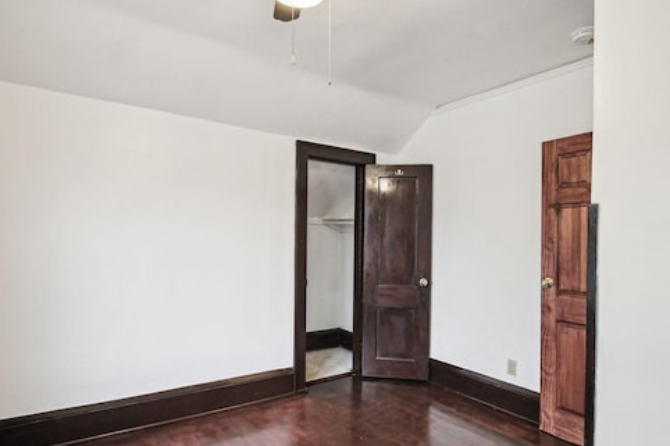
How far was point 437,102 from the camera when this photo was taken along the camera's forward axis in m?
3.79

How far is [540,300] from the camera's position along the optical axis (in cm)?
305

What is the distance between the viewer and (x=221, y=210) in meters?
3.33

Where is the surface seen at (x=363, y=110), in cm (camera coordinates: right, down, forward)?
(25, -99, 363)

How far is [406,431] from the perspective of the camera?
9.36ft

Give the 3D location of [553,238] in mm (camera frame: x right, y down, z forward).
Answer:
(1587, 116, 2928)

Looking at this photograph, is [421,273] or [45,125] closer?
[45,125]

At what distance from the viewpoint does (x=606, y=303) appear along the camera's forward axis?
5.00ft

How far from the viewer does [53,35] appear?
7.81 ft

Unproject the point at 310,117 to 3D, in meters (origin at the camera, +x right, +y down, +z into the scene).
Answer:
(-0.21, -0.90, 3.52)

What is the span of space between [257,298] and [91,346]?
1261mm

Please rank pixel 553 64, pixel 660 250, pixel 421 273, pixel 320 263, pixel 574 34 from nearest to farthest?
pixel 660 250, pixel 574 34, pixel 553 64, pixel 421 273, pixel 320 263

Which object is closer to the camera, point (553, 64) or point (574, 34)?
point (574, 34)

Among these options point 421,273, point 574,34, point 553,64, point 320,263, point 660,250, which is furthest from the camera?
point 320,263

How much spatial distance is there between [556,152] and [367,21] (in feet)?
5.36

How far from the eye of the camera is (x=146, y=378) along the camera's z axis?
2.93m

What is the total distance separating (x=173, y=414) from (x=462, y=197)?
9.87ft

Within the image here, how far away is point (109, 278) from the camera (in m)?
2.84

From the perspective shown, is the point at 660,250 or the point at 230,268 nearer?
the point at 660,250

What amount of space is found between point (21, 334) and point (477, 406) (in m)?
3.37

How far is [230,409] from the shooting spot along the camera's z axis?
127 inches

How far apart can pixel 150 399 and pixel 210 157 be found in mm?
1887

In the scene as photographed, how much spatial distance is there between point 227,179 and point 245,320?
3.90ft
